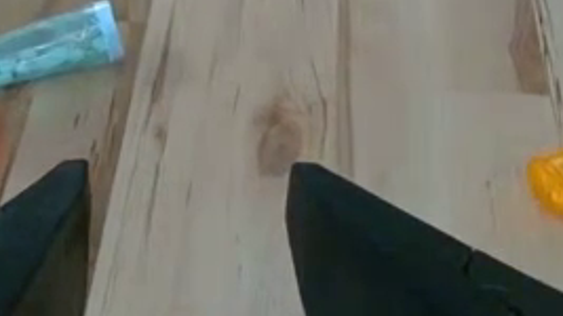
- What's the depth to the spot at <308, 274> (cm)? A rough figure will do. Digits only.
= 10
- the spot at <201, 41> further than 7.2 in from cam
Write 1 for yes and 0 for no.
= 1
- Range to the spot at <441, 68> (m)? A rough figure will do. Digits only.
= 0.31
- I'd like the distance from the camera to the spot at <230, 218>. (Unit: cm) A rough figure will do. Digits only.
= 27
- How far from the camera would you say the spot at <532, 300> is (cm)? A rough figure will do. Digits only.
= 7
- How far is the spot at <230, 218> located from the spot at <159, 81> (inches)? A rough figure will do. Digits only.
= 3
